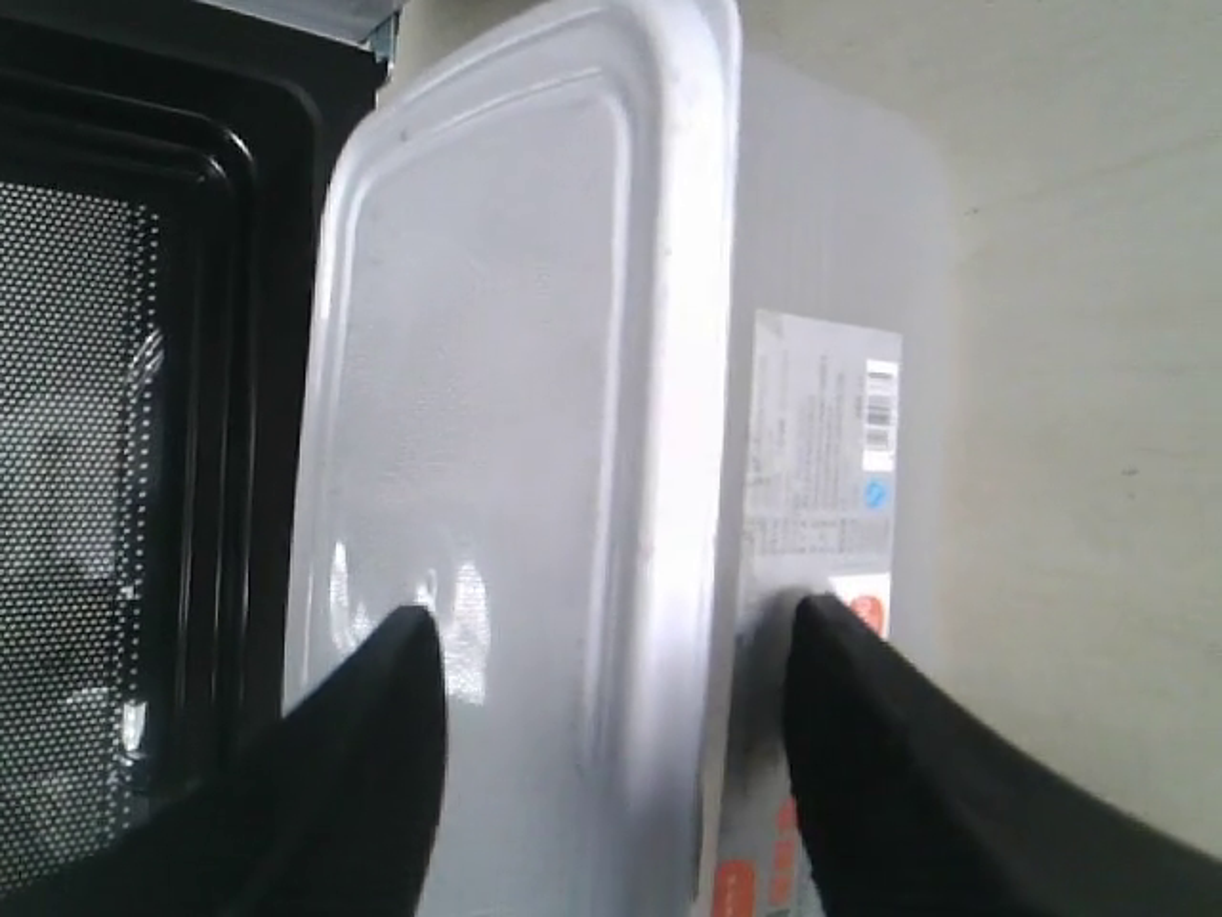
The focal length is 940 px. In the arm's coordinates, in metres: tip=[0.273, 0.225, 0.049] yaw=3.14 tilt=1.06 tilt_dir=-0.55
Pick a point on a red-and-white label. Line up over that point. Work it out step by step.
Red-and-white label: at (823, 478)
Going straight down, the gripper lands at: (619, 685)
Error right in the picture ≈ 0.008 m
Error up in the picture ≈ 0.027 m
Picture right, in the arm's axes = (cos(yaw), sin(yaw)) = (cos(3.14), sin(3.14)) = (-1.000, 0.002)
Picture up, in the arm's axes = (-sin(yaw), cos(yaw)) = (-0.002, -1.000)
Move = error right × picture right + error up × picture up = 0.008 × (-1.000, 0.002) + 0.027 × (-0.002, -1.000) = (-0.008, -0.027) m
Target = tip + move = (0.273, 0.225) + (-0.008, -0.027) = (0.265, 0.198) m
Distance to move = √((-0.008)² + (-0.027)²) = 0.028 m
Lined up before the move (within 0.02 m)? 0.028 ≥ 0.02, so no
